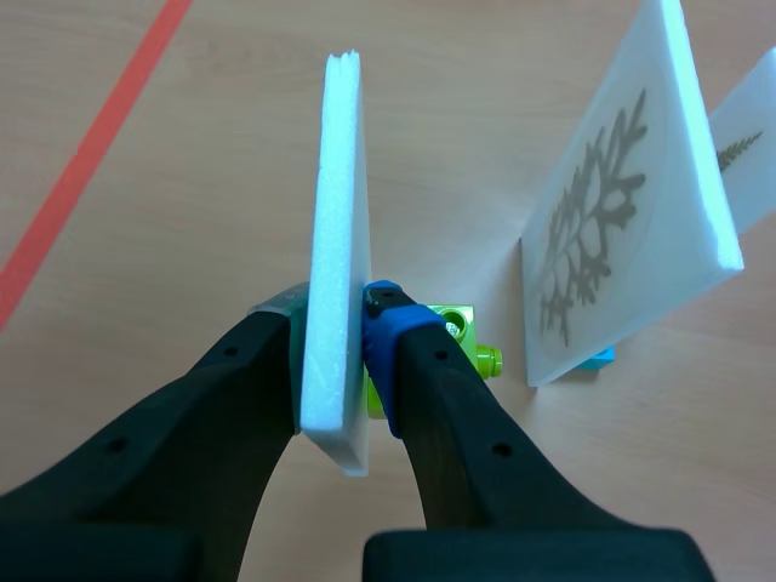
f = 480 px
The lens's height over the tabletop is 24.1 cm.
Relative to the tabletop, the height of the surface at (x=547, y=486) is 17.7 cm.
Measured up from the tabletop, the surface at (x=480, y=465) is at 17.5 cm.
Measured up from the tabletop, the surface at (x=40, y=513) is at 18.4 cm.
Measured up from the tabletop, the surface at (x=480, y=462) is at 17.4 cm.
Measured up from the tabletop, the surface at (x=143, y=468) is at 17.8 cm.
